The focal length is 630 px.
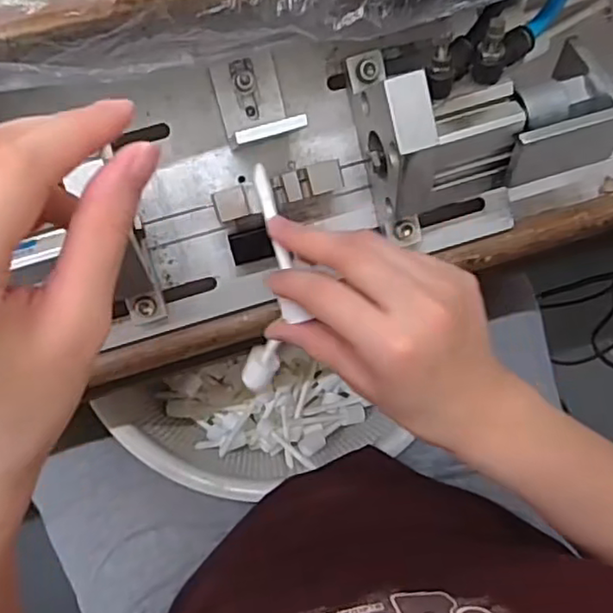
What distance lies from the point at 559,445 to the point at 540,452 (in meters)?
0.010

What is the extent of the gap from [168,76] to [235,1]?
0.326 feet

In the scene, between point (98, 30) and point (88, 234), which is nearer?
point (88, 234)

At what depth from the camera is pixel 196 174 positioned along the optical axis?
0.359m

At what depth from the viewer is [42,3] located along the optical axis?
24.0cm

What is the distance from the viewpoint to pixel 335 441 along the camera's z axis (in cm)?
60.5

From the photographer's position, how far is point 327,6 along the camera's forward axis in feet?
0.894

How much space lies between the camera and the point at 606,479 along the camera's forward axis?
0.305 metres

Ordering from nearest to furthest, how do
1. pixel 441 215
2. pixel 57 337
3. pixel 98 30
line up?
pixel 57 337
pixel 98 30
pixel 441 215

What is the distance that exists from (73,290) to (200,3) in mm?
140

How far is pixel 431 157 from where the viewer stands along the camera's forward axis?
1.042 feet

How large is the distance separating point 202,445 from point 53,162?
46.7 cm

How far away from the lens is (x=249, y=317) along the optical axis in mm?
386

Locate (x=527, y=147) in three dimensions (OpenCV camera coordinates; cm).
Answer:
(11.2, -8.1, 33.0)

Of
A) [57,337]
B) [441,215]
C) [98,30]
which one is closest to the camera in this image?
[57,337]

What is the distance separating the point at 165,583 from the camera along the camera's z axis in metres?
0.479

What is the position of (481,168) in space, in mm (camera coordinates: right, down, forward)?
(92, -73, 345)

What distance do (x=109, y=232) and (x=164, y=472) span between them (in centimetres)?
39.6

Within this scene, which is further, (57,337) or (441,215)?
(441,215)

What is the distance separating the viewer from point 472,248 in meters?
0.403

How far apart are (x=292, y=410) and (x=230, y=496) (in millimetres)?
116

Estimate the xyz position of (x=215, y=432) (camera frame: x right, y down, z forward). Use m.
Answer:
(-0.094, 0.128, 0.623)
